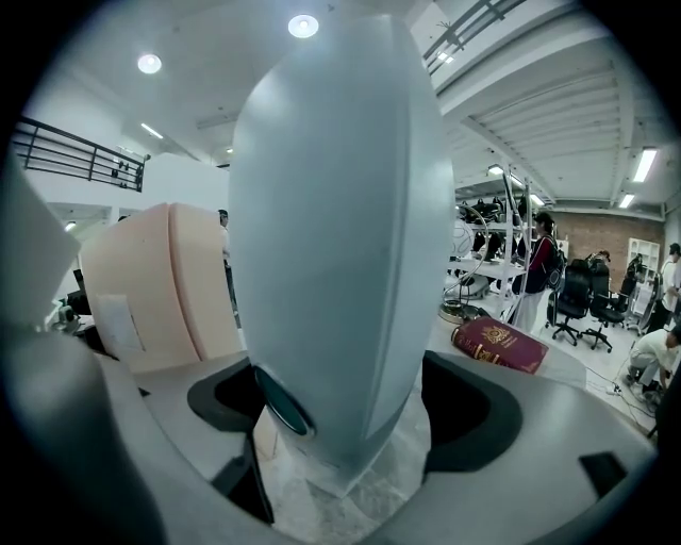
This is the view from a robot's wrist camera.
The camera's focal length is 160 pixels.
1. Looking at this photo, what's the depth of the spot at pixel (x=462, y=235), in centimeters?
42 cm
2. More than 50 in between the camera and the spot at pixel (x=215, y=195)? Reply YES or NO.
YES
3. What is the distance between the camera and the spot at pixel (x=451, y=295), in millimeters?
1616 mm
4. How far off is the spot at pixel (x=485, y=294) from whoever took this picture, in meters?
1.50 m
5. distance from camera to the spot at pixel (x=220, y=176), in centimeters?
269 cm
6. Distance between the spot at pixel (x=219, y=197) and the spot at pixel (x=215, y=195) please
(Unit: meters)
0.12 m
